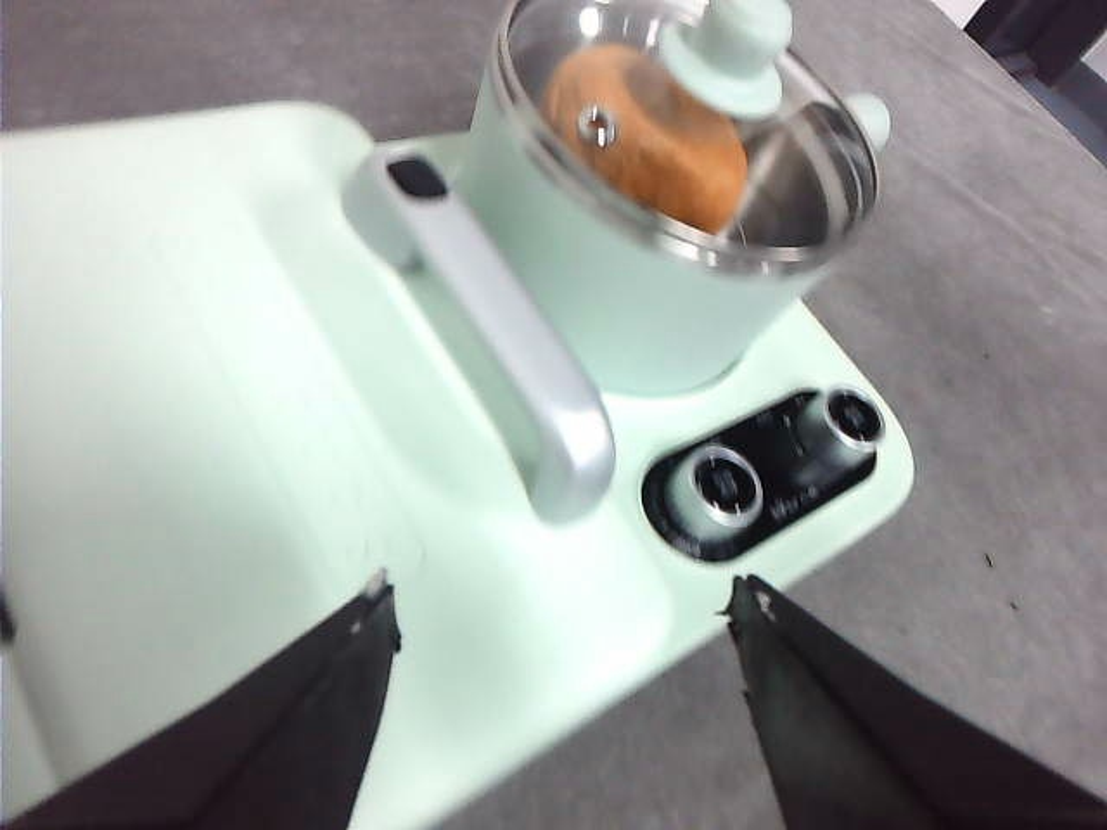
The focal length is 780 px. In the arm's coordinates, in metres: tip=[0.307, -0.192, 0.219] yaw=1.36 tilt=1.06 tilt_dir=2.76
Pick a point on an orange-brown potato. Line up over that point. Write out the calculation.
Orange-brown potato: at (644, 140)
Going straight down, the gripper lands at: (449, 780)
Gap right in the image ≈ 0.042 m
Gap up in the image ≈ 0.213 m
Image right, in the arm's axes = (cos(yaw), sin(yaw)) = (cos(1.36), sin(1.36)) = (0.209, 0.978)
Image up, in the arm's axes = (-sin(yaw), cos(yaw)) = (-0.978, 0.209)
Move = gap right * image right + gap up * image up = 0.042 * (0.209, 0.978) + 0.213 * (-0.978, 0.209) = (-0.200, 0.086) m
Goal = tip + move = (0.307, -0.192) + (-0.200, 0.086) = (0.107, -0.106) m
Distance to move = sqrt((-0.200)^2 + 0.086^2) = 0.218 m
Lined up already (within 0.02 m)? 0.218 >= 0.02, so no
